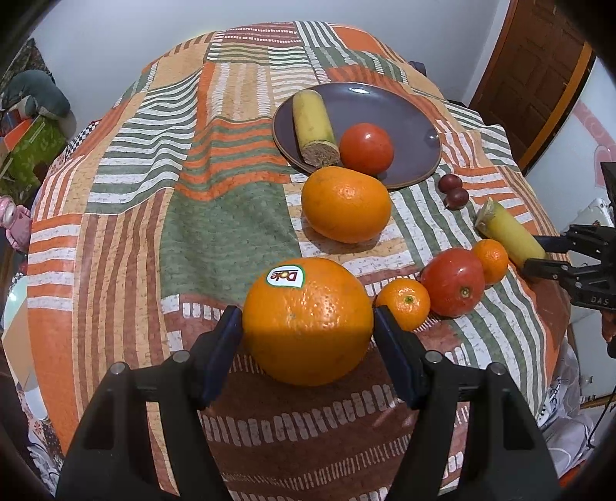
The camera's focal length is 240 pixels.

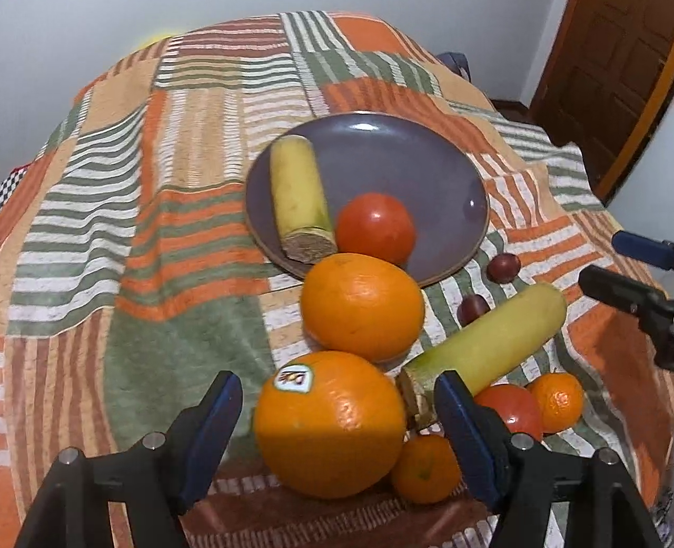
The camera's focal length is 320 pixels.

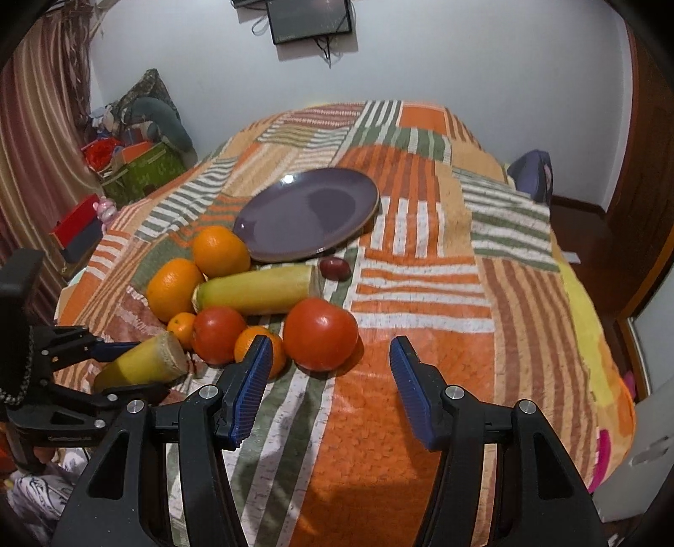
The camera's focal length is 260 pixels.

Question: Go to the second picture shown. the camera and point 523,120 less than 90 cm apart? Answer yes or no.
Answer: no

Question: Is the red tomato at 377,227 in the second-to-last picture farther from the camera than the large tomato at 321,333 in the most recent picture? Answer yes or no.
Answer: yes

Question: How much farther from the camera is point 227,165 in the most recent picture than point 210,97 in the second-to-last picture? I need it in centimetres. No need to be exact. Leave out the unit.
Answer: 19

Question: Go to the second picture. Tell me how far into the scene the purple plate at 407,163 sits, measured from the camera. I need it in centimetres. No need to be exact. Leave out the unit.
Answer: 27

